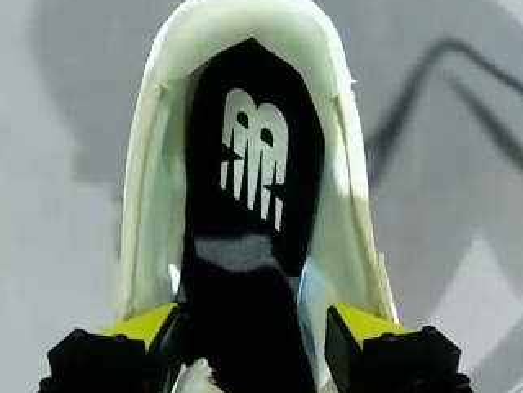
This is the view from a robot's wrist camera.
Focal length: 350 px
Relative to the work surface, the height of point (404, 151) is 0 millimetres.
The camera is 193 millimetres above the work surface.
